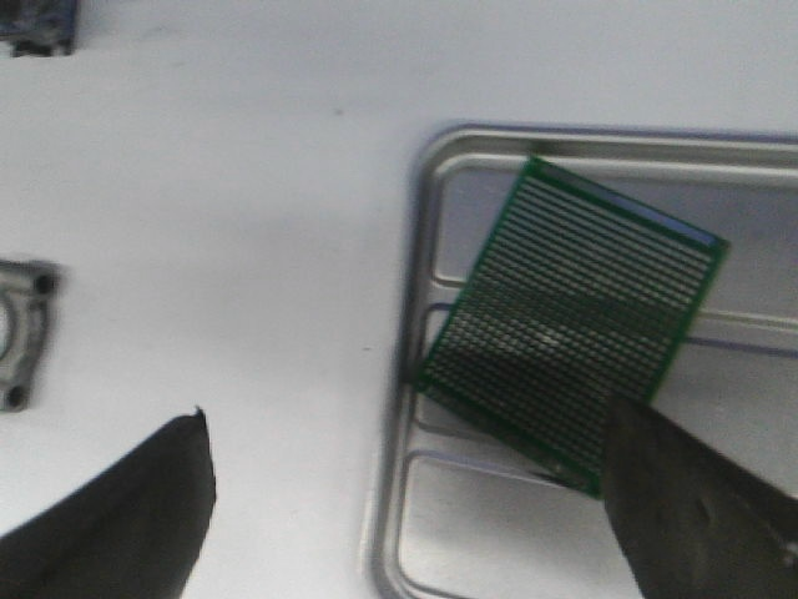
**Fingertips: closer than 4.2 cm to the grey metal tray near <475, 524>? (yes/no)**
No.

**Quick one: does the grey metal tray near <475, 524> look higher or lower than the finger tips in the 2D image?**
Lower.

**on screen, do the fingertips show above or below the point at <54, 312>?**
Below.

